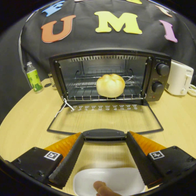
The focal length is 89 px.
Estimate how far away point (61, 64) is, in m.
0.206
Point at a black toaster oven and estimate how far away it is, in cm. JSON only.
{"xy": [140, 54], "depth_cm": 16.9}
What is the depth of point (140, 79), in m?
0.256
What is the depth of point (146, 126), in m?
0.213
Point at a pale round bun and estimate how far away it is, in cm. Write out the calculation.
Pixel: (110, 85)
Edges: (96, 85), (125, 85)
Span in the image = 125 - 96 = 29 px
Actual span: about 6.9 cm
Depth = focal length * actual span / span in the image = 89 * 6.9 / 29 = 21.2 cm
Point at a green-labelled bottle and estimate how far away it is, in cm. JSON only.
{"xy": [34, 77], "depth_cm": 33.6}
